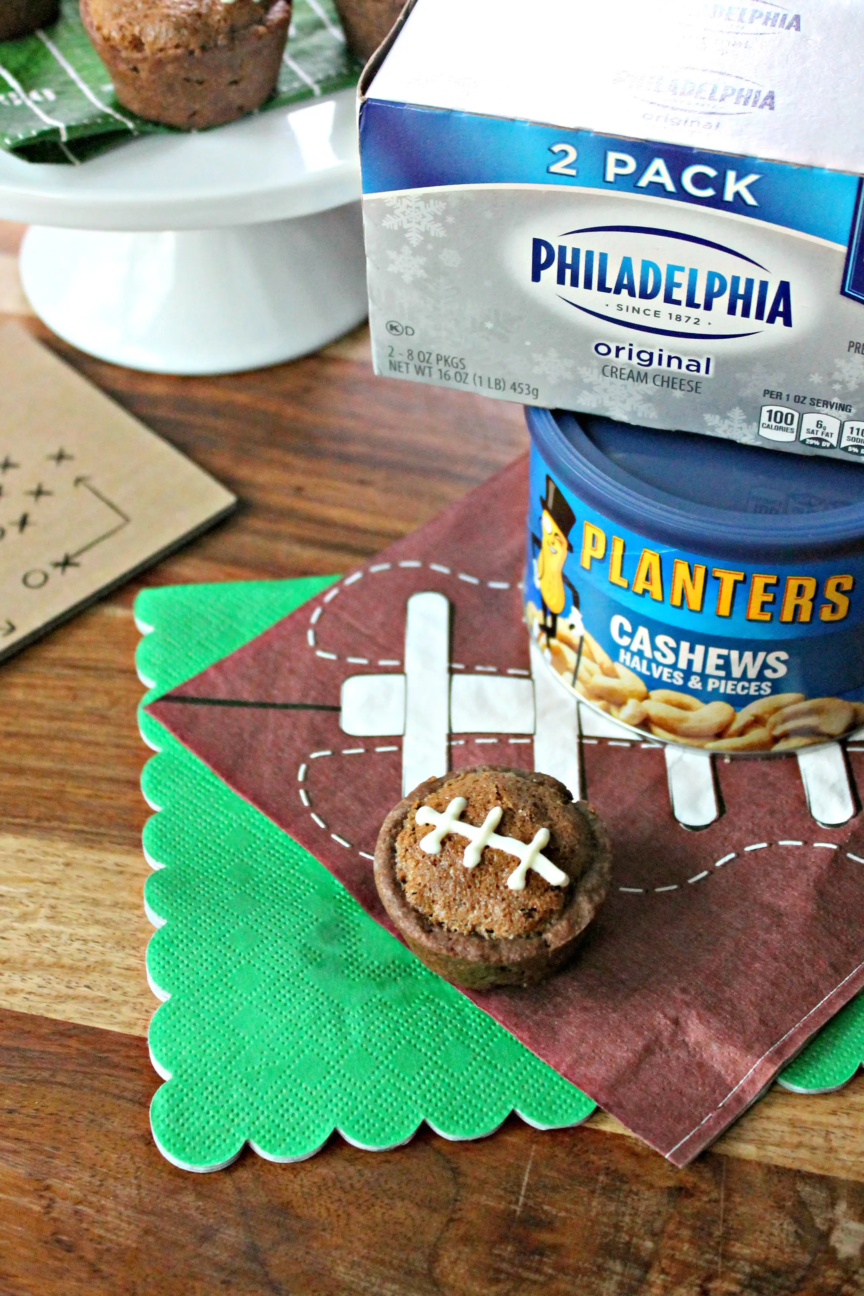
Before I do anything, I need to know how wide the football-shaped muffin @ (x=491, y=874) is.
about 5cm
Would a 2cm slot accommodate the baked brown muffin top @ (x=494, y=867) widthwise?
no
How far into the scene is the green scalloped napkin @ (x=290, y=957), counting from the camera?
about 47cm
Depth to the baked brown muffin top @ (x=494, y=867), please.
about 45cm
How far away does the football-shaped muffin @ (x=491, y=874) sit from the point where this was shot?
about 45cm
